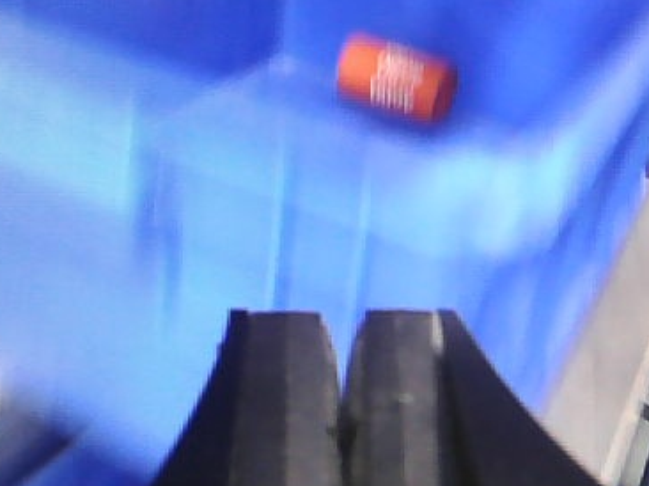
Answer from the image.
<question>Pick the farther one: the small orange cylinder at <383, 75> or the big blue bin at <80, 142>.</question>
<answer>small orange cylinder</answer>
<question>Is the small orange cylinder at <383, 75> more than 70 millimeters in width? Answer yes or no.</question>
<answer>no</answer>
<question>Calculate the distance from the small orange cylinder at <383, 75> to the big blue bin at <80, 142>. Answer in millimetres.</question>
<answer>368</answer>
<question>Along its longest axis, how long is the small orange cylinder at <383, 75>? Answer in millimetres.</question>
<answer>84</answer>
